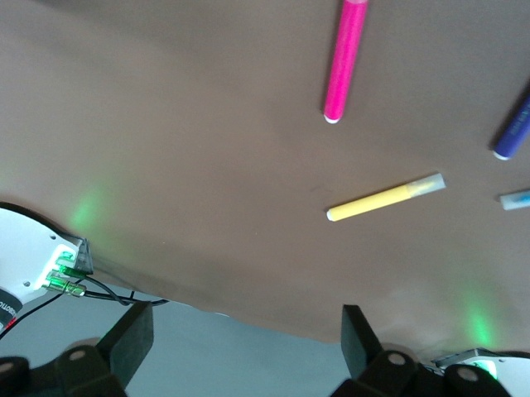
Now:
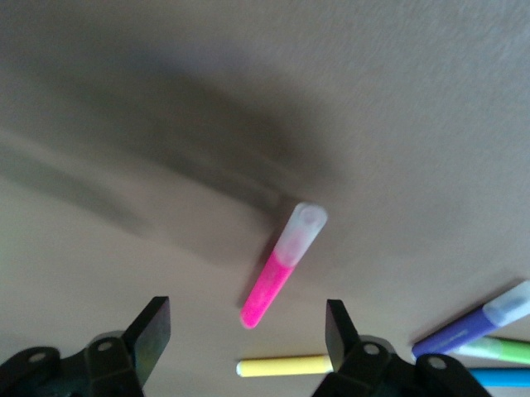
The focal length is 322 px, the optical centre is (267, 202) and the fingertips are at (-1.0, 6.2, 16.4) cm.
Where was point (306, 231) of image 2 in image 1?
out of view
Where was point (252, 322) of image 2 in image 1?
[335, 107]
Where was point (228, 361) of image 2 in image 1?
[319, 213]
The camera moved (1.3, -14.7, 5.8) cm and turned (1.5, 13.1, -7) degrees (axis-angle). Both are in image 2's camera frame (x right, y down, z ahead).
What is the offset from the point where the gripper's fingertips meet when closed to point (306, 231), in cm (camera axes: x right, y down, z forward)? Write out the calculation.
In image 1: out of view, so can't triangulate
Depth ~ 15.3 cm
Right of the camera = (x - centre x) * depth / focal length = (306 - 267) * 15.3 / 322 = 1.9 cm
Down from the camera = (y - centre y) * depth / focal length = (231 - 202) * 15.3 / 322 = 1.4 cm
From the fingertips = (right, down, depth) - fingertips = (1.9, 1.4, 15.3) - (-1.0, 6.2, 16.4) = (2.9, -4.8, -1.1) cm
Between the fingers? no
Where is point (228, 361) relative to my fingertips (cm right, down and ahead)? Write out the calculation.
In image 1: (319, 213)
Lens distortion: small
Without the rotation = (319, 213) rotated by (-1.5, -13.1, 7) degrees = (243, 223)
Disparity in y = 223 - 361 = -138 px
Pixels from centre = 223 - 202 = 21 px
Depth = (focal length * move down - pixels from centre * move ahead) / disparity = (322 * (-14.7) - 21 * 5.8) / (-138) = (-4733.4 - 121.8) / (-138) = -4855.2 / (-138) = 35.2 cm
Right of the camera ~ -4.2 cm
Down from the camera ~ 17.7 cm
From the fingertips = (right, down, depth) - fingertips = (-4.2, 17.7, 35.2) - (-1.0, 6.2, 16.4) = (-3.2, 11.5, 18.8) cm
Between the fingers? no
